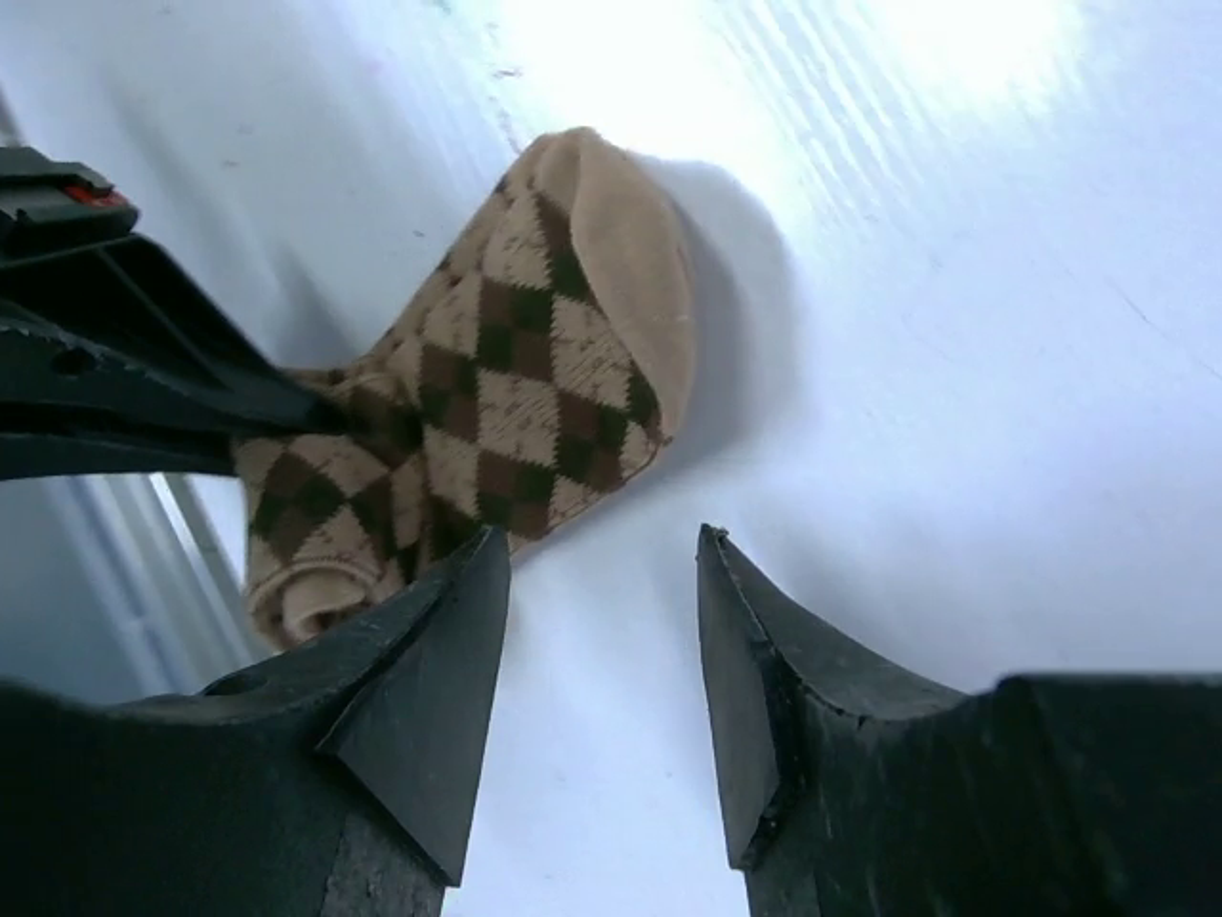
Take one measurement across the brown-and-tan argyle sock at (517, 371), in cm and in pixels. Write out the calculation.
Actual span ~ 15.0 cm
Opposite edges: (254, 619), (676, 223)
Apparent span = sqrt((676 - 254)**2 + (619 - 223)**2) = 579 px
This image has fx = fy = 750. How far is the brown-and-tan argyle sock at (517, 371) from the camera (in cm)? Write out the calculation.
Depth = focal length * actual span / apparent span = 750 * 15.0 / 579 = 19.4 cm
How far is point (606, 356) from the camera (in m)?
0.188
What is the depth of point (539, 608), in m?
0.238
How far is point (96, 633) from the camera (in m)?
0.382
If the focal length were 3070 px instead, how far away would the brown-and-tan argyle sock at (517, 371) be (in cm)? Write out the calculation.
Depth = focal length * actual span / apparent span = 3070 * 15.0 / 579 = 79.5 cm
